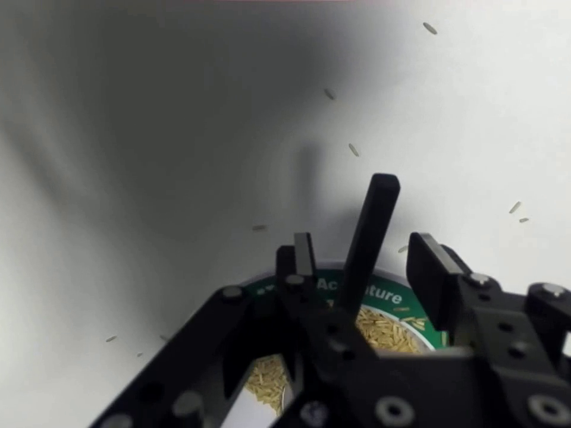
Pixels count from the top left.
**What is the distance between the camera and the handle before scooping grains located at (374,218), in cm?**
16 centimeters.

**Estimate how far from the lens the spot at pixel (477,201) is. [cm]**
22 centimeters.

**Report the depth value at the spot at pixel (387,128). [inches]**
8 inches.

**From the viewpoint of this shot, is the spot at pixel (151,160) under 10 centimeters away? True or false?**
False.

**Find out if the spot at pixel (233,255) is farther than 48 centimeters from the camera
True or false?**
False.

